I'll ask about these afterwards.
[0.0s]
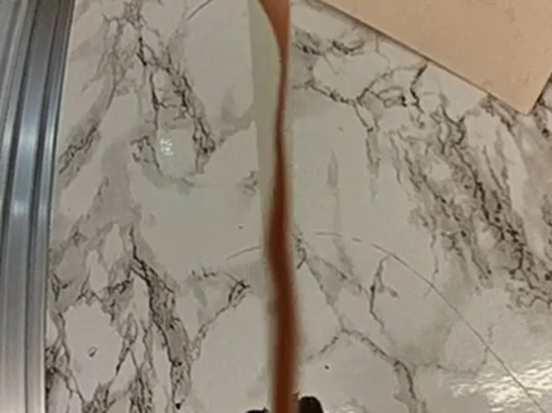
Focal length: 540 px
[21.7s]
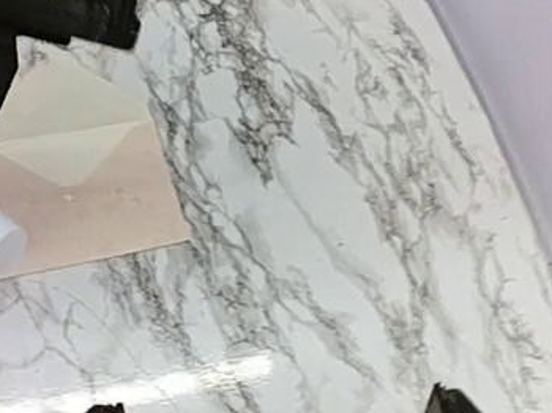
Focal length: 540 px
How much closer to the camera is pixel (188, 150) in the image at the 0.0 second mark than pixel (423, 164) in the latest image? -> 241 mm.
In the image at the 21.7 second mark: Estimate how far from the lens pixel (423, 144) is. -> 570 mm.
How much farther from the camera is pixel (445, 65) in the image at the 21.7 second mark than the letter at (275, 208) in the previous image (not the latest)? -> 360 mm.
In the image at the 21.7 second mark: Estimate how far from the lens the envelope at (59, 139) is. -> 415 mm.
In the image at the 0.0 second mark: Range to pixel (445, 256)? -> 244 mm.
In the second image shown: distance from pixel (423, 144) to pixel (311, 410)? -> 307 mm.
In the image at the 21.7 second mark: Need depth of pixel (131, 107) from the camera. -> 452 mm.
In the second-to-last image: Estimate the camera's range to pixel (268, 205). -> 287 mm.
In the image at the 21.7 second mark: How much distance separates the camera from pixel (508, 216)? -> 581 mm.
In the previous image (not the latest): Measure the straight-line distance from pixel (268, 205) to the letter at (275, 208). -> 4 mm.
